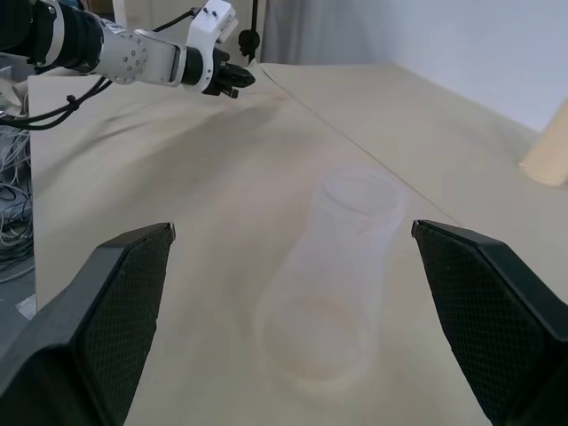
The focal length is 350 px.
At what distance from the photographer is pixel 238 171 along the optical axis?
417 mm

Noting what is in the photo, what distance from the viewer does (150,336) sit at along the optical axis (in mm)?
82

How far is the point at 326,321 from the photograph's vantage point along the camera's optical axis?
0.837 feet

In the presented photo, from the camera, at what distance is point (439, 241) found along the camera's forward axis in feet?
0.291

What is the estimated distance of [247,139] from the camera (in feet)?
1.594

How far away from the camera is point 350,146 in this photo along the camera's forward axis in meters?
0.510

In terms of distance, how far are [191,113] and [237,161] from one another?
152 millimetres

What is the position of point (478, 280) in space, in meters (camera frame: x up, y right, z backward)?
(-0.014, 0.041, -0.072)

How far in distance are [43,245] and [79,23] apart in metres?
0.208

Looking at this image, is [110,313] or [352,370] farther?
[352,370]

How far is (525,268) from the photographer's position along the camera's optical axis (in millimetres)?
67

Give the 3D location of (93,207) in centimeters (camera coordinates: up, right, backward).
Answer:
(0.4, -18.0, -34.5)

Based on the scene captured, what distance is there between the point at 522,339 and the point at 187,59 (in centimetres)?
47.1

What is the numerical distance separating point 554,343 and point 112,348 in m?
0.075

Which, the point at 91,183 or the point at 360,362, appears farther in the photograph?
the point at 91,183

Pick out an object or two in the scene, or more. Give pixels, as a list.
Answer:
- bottle [343, 266]

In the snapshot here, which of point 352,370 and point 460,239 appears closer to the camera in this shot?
point 460,239

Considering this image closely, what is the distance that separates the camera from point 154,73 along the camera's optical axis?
0.425 metres
